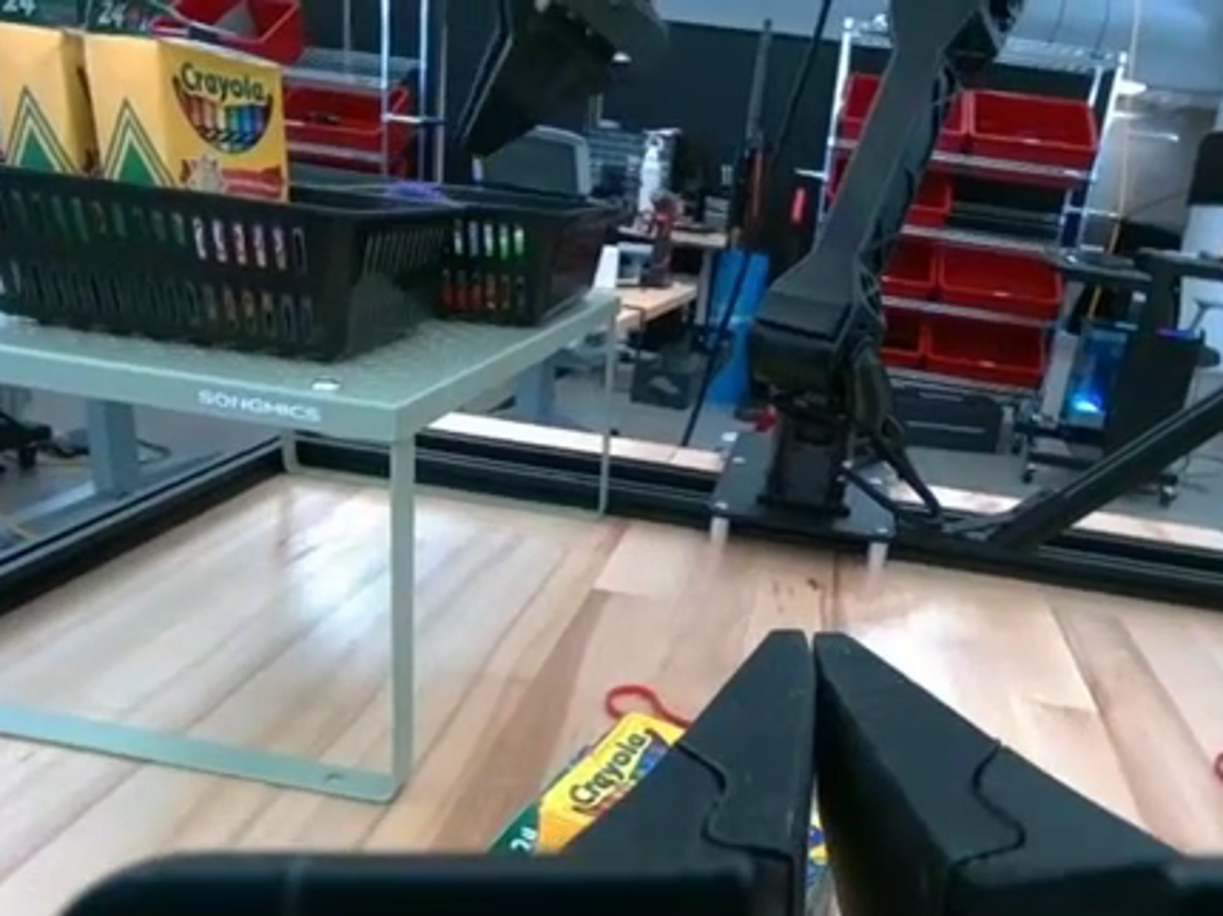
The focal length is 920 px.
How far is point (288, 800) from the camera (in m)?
0.335
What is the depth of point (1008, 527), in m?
0.624
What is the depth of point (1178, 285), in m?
3.465
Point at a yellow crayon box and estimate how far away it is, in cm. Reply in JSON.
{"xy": [189, 100], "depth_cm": 32.0}
